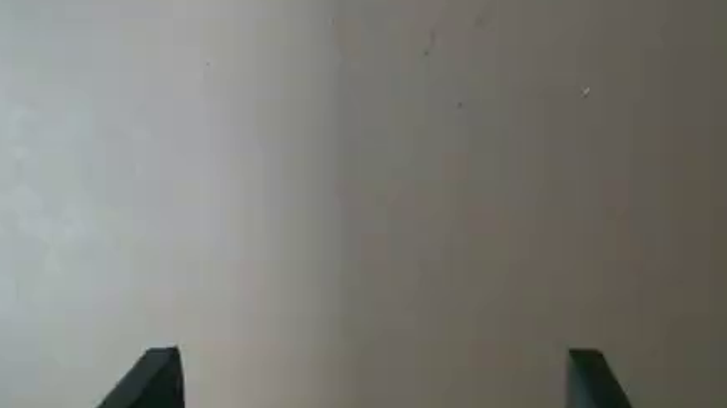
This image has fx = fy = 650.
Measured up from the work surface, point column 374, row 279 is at 0 mm.
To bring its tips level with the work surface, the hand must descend 427 mm.
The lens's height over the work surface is 569 mm.
